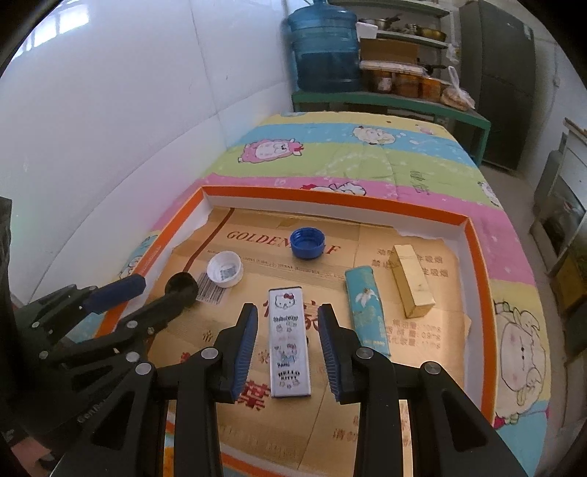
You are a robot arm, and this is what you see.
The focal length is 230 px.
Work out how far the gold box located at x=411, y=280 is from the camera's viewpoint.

About 14.9 centimetres.

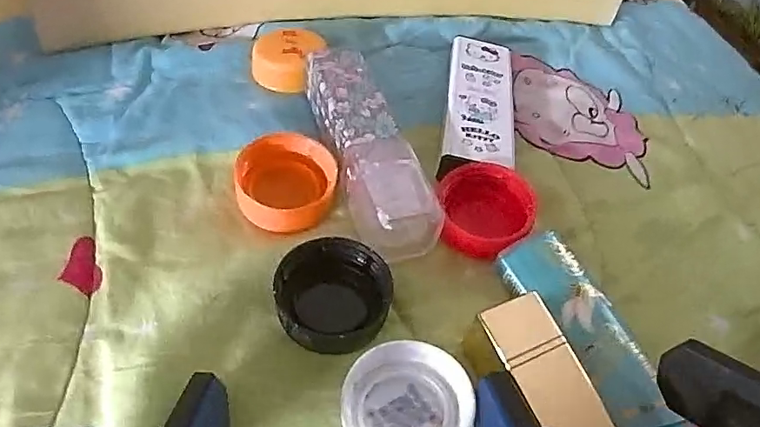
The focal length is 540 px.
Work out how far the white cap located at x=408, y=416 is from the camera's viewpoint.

About 12.3 centimetres.

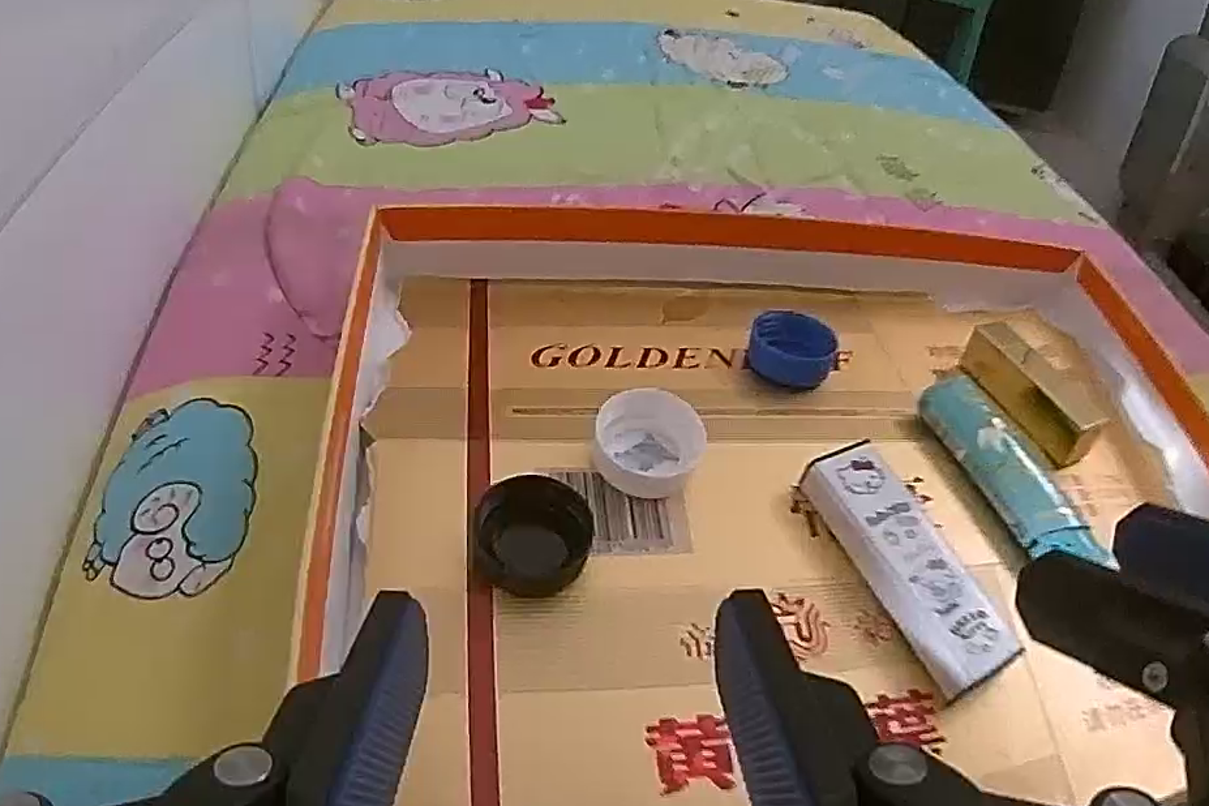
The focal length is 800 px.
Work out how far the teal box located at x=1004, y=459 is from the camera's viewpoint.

About 22.5 centimetres.

